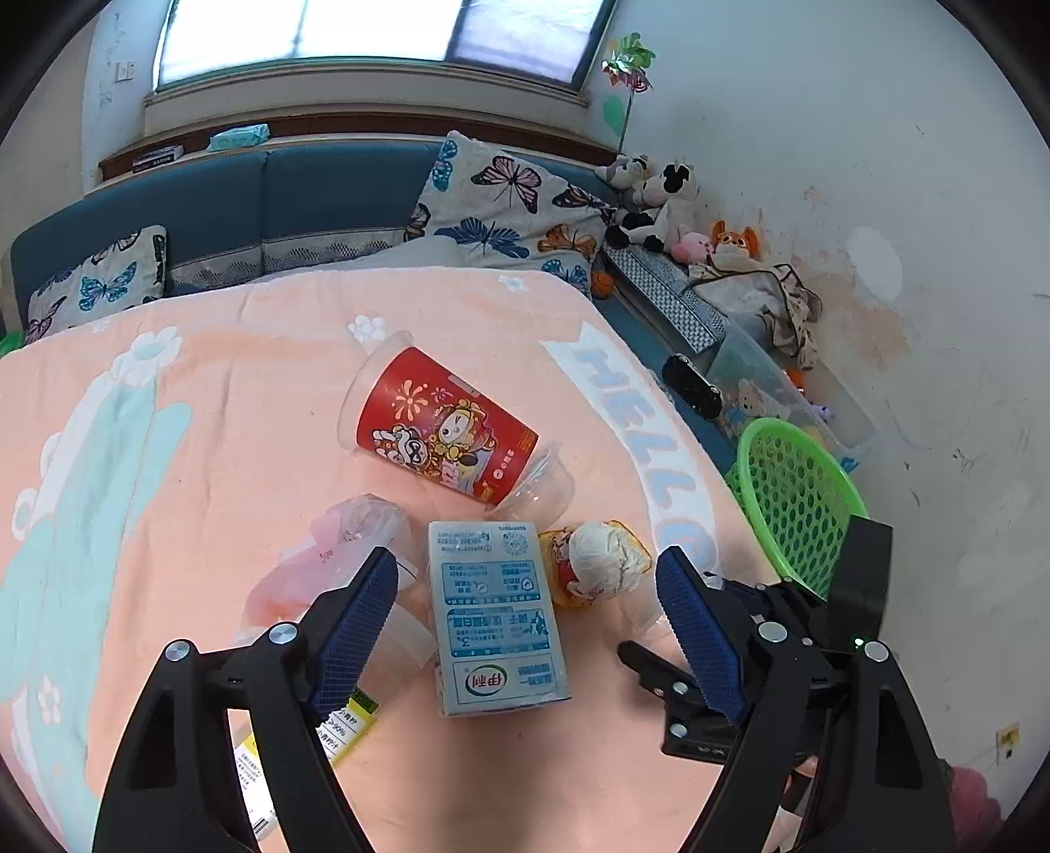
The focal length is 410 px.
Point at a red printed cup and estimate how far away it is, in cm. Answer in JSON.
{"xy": [446, 432], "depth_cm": 23.4}
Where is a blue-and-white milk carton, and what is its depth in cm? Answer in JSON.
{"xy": [496, 613], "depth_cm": 19.3}
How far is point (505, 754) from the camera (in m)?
0.176
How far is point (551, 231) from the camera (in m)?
1.053
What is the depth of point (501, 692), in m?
0.167
